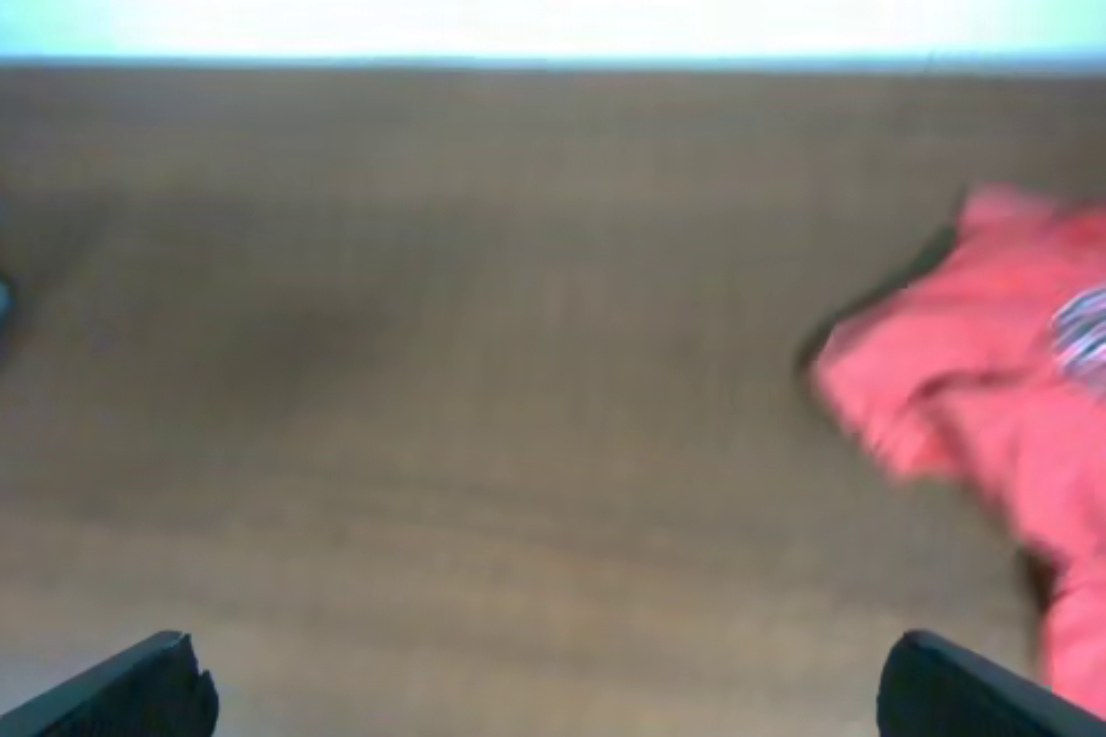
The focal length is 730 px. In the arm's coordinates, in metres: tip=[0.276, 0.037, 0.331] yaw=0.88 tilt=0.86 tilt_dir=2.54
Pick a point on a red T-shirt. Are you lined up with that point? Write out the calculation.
Red T-shirt: at (1050, 375)
Where the gripper would land, going straight down: (605, 720)
Gap right in the picture ≈ 0.261 m
Gap up in the picture ≈ 0.181 m
Picture right, in the arm's axes = (cos(yaw), sin(yaw)) = (cos(0.88), sin(0.88)) = (0.637, 0.771)
Picture up, in the arm's axes = (-sin(yaw), cos(yaw)) = (-0.771, 0.637)
Move = gap right × picture right + gap up × picture up = 0.261 × (0.637, 0.771) + 0.181 × (-0.771, 0.637) = (0.027, 0.317) m
New position = tip + move = (0.276, 0.037) + (0.027, 0.317) = (0.303, 0.354) m
Length of the move = √(0.027² + 0.317²) = 0.318 m
Lined up (within 0.02 m)? 0.318 ≥ 0.02, so no
